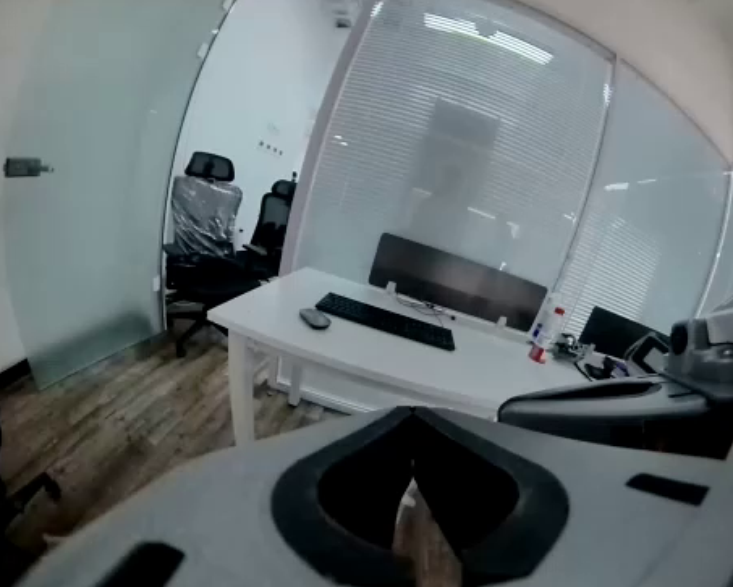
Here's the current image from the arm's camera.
Q: what depth is the mouse at (x=314, y=319) at
Report lengths in m. Tell me briefly.
A: Somewhere near 0.647 metres.
Q: Could you estimate how far the spot at (x=288, y=330) is from the camera in m? Tell me briefly.
A: I'd estimate 0.591 metres.
Q: So which is further, the spot at (x=573, y=285) or the spot at (x=262, y=222)? Tell me briefly.
A: The spot at (x=262, y=222) is the more distant one.
Q: Less than 0.4 metres from the camera: is that where the spot at (x=604, y=266) is? Yes or no?
A: no
Q: What's the depth of the spot at (x=277, y=94) in this frame in m? Tell me briefly.
A: Maybe 2.085 metres.
Q: How far back from the lens is the spot at (x=350, y=401) in m? Tell me briefly.
A: The camera is 1.359 metres from the spot at (x=350, y=401).
Q: How far back from the lens is the spot at (x=502, y=369) in m? Tell me briefly.
A: Somewhere near 0.644 metres.
